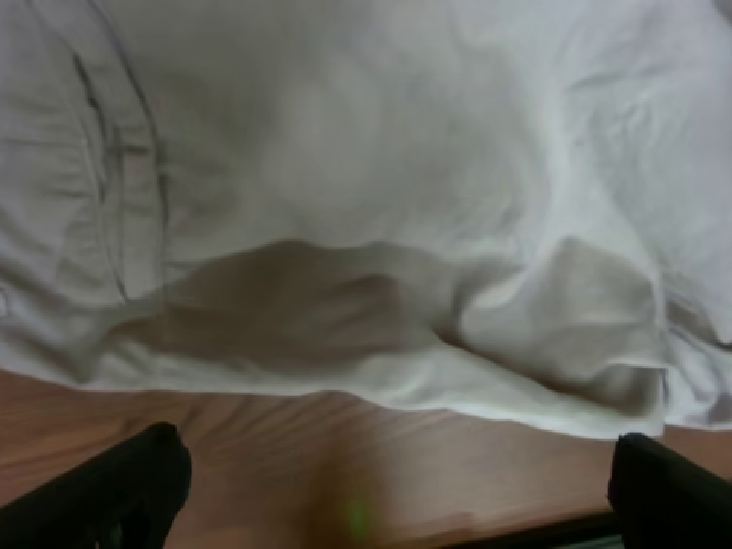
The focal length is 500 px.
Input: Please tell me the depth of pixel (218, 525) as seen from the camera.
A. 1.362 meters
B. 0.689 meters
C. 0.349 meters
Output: C
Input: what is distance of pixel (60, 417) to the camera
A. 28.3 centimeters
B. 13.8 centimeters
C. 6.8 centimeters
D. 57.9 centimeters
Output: A
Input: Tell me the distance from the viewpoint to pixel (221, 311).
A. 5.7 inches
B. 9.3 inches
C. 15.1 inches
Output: B
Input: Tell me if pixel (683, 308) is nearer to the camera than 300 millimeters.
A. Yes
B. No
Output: A
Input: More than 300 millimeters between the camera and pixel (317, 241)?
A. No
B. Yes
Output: A
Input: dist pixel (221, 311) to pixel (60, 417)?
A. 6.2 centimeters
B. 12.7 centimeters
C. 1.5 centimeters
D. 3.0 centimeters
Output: B
